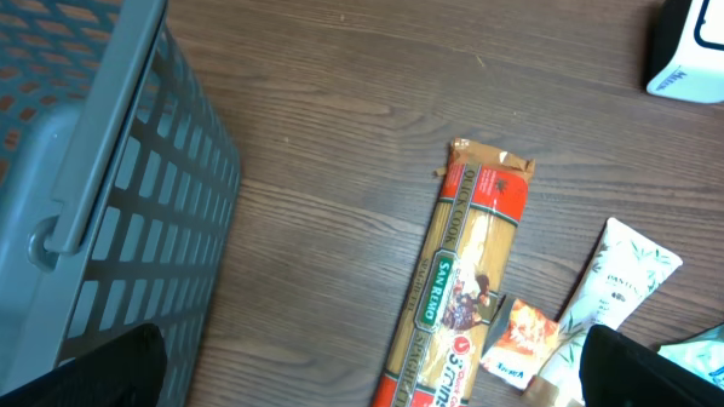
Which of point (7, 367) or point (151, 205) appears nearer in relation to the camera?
point (151, 205)

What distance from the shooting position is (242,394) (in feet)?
1.287

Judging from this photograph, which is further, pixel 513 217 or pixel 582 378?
pixel 513 217

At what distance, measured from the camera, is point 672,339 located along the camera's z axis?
1.298 feet

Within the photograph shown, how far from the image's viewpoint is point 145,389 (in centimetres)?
8.4

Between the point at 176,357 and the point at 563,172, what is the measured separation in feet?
1.433

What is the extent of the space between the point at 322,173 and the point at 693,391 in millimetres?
389

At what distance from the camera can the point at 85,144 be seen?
15.9cm

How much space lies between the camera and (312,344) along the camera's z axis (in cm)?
40.0

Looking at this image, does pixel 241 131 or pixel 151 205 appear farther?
pixel 241 131

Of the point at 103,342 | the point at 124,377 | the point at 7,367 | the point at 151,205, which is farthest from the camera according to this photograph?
the point at 7,367

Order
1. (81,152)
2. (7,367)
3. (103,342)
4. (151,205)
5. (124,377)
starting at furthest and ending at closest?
(7,367)
(151,205)
(103,342)
(81,152)
(124,377)

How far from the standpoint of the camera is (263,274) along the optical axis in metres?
0.414

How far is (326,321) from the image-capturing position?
15.91 inches

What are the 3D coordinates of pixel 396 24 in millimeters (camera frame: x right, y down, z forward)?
(41, -211, 466)

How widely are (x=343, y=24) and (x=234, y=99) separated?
0.156 m

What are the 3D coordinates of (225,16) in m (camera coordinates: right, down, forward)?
(-0.162, -0.223, 0.470)

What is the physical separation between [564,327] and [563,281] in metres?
0.051

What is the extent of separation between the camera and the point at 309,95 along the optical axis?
0.450 meters

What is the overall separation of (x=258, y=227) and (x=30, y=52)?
0.797 ft

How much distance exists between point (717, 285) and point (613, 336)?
0.461 m

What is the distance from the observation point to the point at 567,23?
46.5cm

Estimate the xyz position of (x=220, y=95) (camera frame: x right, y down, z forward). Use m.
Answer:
(-0.161, -0.124, 0.451)
